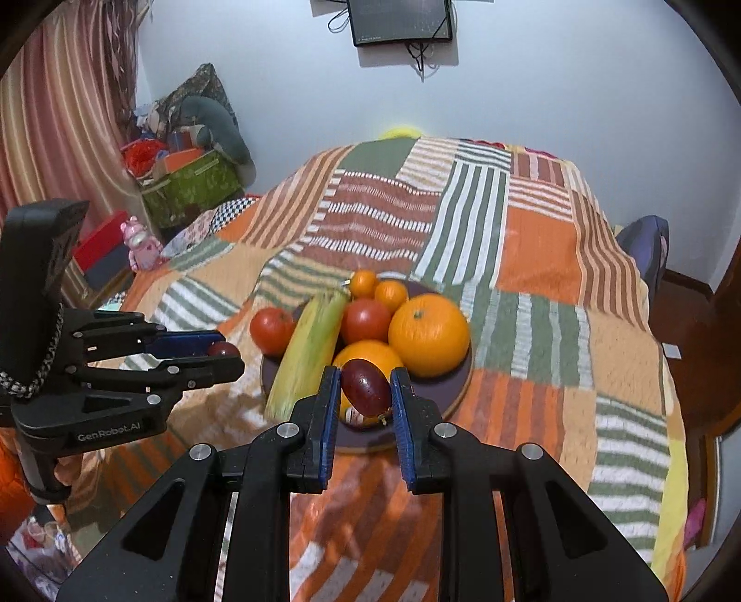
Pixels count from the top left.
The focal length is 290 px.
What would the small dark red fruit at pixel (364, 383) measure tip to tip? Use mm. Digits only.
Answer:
27
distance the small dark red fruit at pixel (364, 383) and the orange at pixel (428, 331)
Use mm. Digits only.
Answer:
104
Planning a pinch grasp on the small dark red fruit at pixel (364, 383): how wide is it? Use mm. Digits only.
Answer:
19
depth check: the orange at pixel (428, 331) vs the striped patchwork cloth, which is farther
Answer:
striped patchwork cloth
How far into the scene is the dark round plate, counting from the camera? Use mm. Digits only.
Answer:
209
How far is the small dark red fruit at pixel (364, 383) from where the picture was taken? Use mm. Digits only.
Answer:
116
